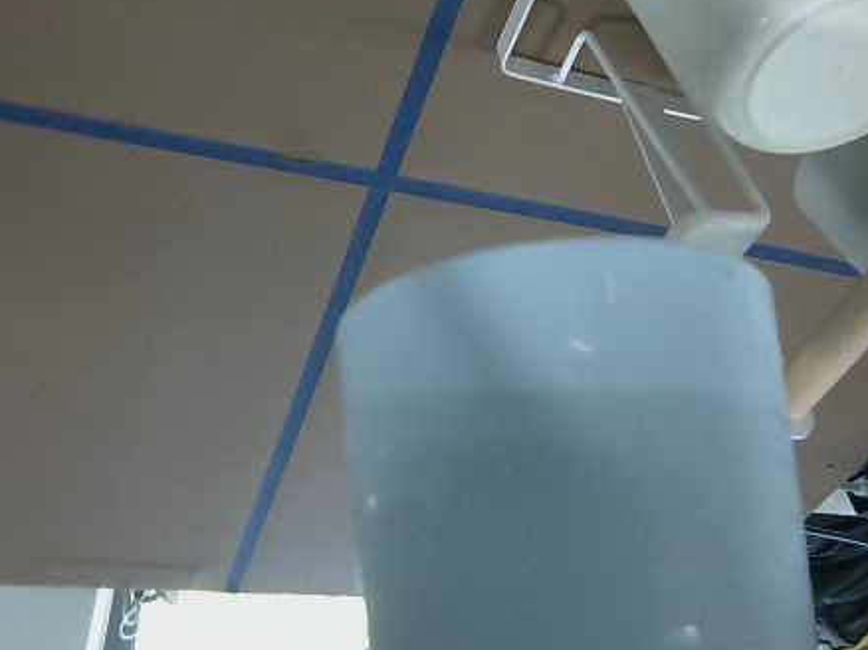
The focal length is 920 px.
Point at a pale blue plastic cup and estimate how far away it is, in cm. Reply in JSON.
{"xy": [567, 472], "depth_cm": 9.7}
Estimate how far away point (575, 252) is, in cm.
10.3
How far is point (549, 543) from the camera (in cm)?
9.7
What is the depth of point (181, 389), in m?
0.49
